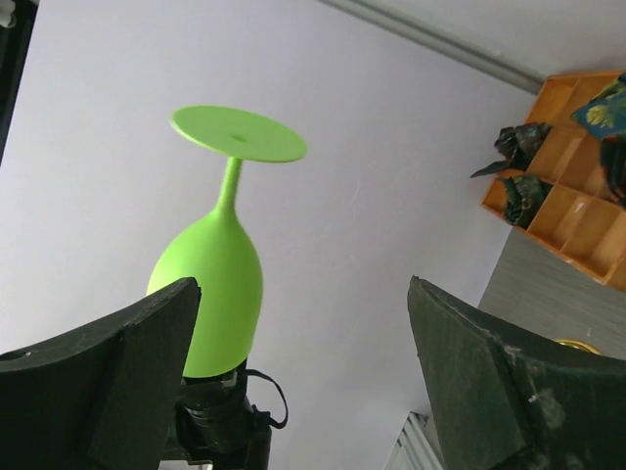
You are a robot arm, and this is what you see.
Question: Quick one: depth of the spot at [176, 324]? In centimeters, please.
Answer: I'd say 12.3 cm.

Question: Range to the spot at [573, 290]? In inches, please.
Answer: Around 21.5 in.

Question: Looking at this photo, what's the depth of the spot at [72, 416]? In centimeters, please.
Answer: It's 7.0 cm away.

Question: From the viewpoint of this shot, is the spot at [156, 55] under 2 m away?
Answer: yes

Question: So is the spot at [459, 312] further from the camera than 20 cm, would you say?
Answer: no

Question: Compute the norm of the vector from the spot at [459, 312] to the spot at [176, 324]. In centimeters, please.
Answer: Close to 8.5 cm.

